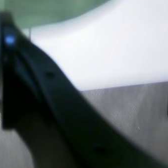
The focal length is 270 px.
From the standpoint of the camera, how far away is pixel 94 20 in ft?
0.709

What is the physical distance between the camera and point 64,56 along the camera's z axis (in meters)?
0.218

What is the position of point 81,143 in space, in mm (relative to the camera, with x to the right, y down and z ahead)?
(-1, 13, 63)

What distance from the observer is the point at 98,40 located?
22.5cm

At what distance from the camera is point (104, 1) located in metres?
0.200

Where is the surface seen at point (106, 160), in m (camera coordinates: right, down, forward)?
(0.004, 0.015, 0.060)

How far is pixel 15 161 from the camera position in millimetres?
1101

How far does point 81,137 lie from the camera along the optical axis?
0.212 ft

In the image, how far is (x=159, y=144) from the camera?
1.314 m

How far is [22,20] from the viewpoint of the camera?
7.33 inches

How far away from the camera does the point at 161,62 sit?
256 millimetres
